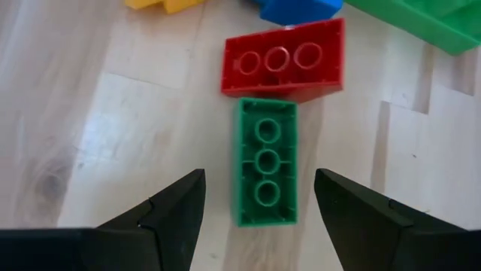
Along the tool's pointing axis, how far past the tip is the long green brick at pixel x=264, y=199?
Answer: 1.0 cm.
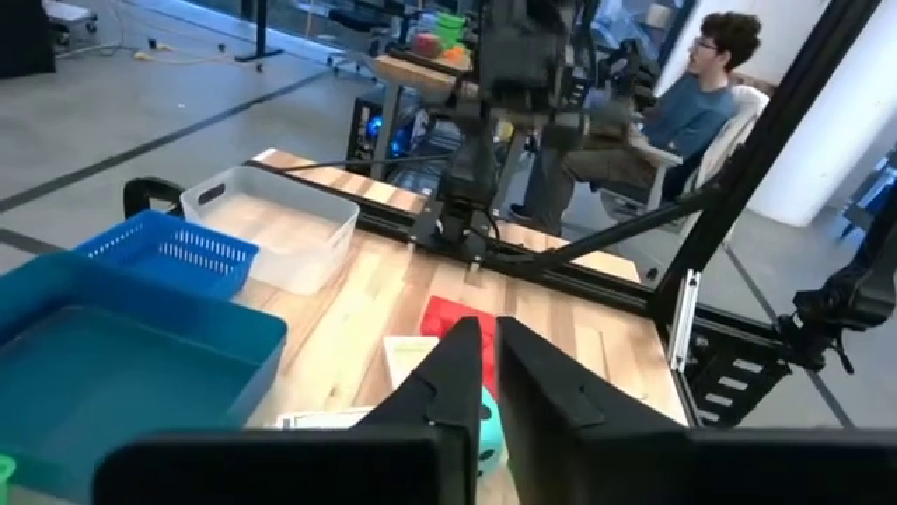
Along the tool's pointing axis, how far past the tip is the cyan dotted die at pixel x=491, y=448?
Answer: 21.3 cm.
